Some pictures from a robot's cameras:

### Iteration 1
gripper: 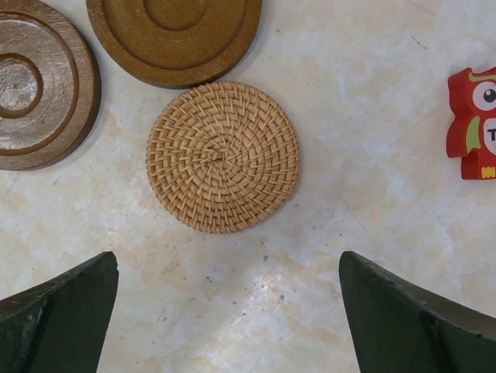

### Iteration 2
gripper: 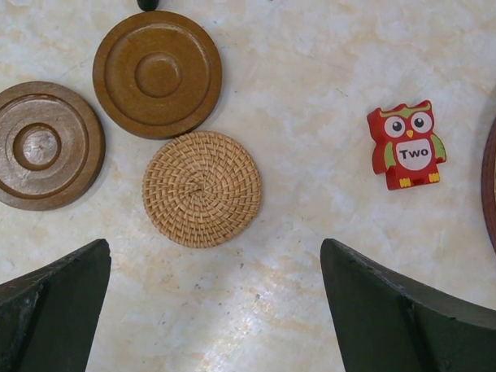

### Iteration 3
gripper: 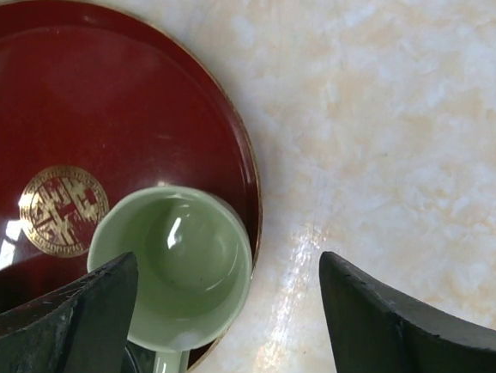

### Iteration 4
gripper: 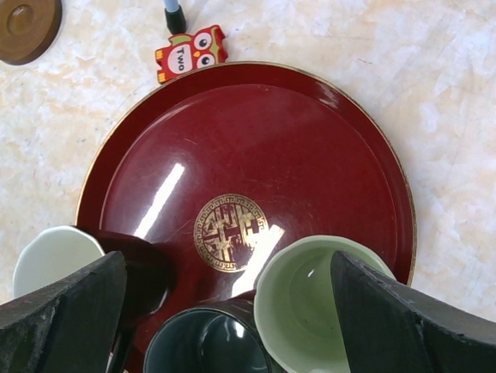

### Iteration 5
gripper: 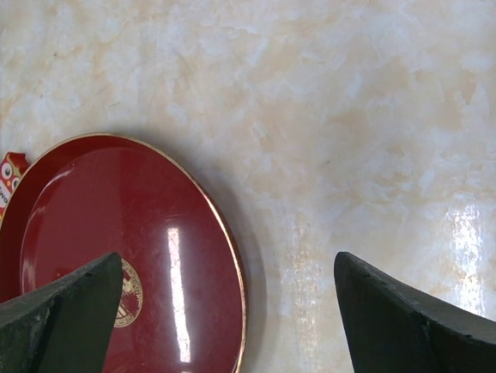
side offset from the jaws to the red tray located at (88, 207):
left by 5.8 inches
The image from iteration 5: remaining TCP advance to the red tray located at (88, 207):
6.4 inches
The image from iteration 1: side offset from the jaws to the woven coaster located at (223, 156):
left by 0.2 inches
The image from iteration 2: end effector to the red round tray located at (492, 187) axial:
4.2 inches
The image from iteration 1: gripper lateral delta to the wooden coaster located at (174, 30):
left by 1.4 inches
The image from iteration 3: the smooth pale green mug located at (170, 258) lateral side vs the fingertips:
left
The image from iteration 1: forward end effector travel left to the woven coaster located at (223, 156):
4.0 inches
